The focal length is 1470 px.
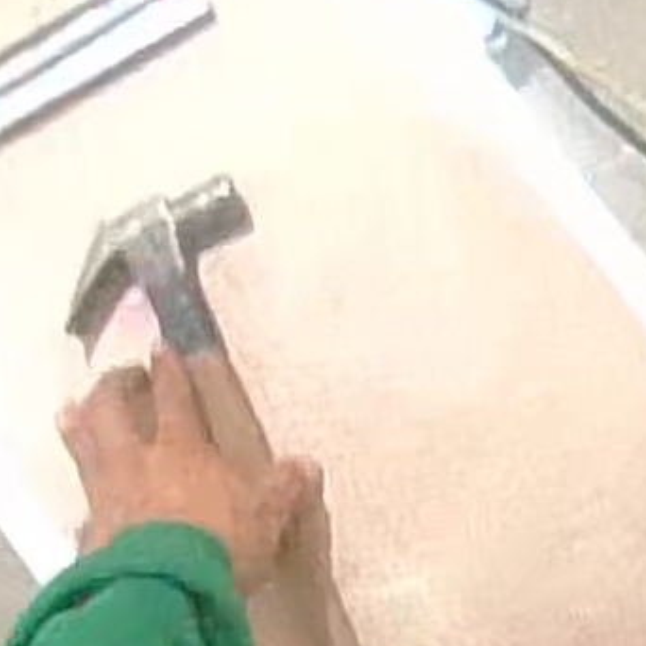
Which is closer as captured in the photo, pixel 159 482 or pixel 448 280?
pixel 159 482

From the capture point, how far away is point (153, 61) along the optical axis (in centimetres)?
78.8

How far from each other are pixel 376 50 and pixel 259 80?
0.06m

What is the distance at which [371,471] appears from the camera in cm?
75.2

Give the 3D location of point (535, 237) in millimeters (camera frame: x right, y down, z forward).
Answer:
(109, -44, 755)

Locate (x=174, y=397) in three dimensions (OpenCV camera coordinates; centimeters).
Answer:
(-7.2, 3.7, 73.5)

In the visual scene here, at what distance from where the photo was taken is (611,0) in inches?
79.41

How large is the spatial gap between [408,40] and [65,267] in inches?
8.52

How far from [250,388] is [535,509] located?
158 millimetres

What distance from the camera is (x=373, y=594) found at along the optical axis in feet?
2.42

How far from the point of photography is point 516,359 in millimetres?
751

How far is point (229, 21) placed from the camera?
0.78 meters

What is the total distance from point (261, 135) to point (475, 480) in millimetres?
211

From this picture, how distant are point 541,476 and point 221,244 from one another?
0.20m

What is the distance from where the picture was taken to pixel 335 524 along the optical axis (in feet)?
2.45

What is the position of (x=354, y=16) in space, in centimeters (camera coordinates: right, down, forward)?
(1.7, -15.8, 76.7)

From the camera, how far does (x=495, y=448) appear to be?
74.6cm

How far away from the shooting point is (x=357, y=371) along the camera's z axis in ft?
2.50

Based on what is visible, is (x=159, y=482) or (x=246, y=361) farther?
(x=246, y=361)
